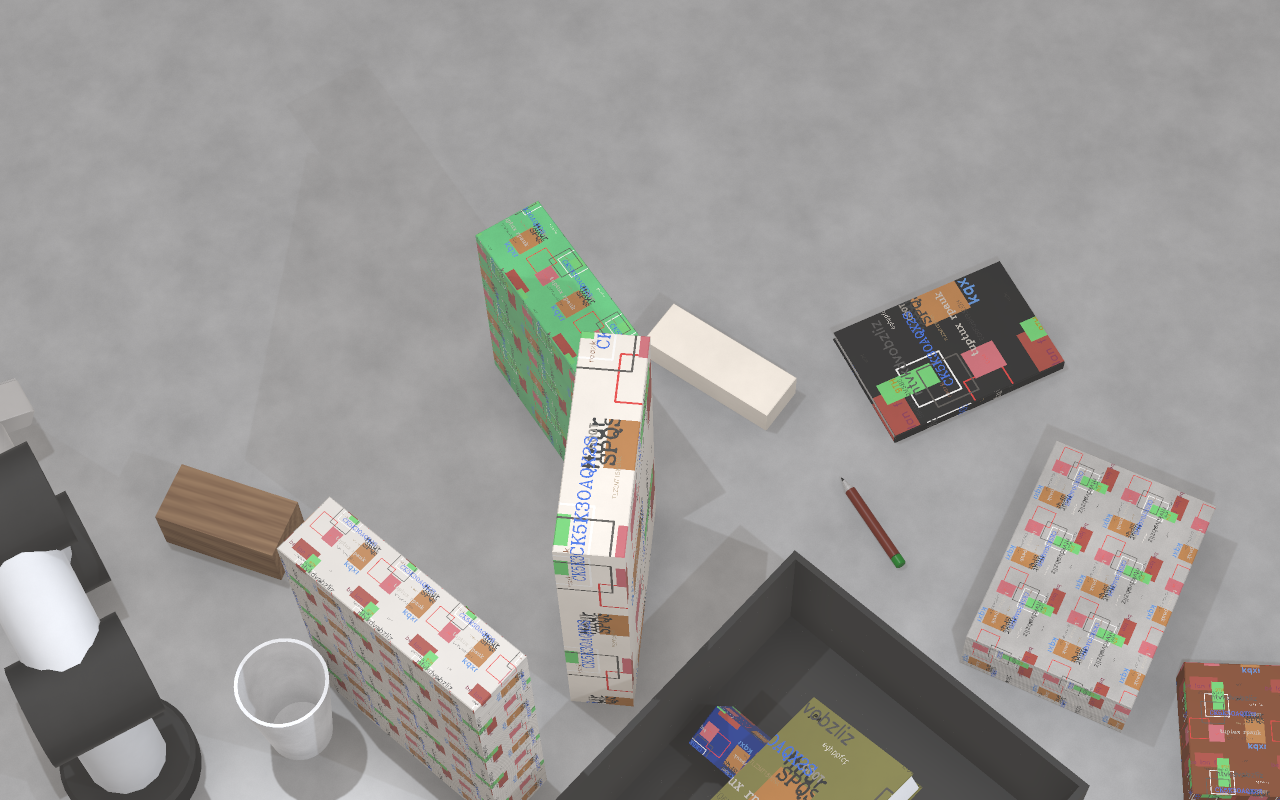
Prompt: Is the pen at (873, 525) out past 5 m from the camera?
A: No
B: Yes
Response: A

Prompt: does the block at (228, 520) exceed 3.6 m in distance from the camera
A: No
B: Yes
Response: A

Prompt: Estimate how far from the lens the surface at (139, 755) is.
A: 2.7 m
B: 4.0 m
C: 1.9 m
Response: C

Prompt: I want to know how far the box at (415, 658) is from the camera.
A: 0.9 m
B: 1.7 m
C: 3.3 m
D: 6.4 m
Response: B

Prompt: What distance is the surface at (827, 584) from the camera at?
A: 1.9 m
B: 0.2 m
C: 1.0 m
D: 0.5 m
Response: A

